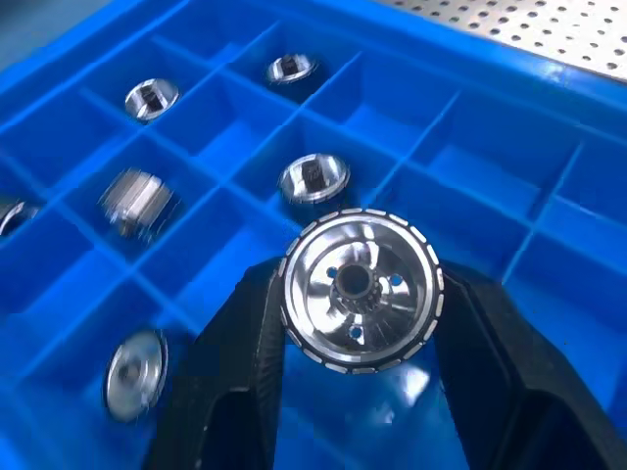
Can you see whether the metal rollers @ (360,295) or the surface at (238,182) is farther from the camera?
surface at (238,182)
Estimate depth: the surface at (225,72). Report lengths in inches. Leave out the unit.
7.7
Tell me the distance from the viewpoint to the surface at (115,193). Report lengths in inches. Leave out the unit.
6.6
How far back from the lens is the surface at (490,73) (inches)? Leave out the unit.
6.0
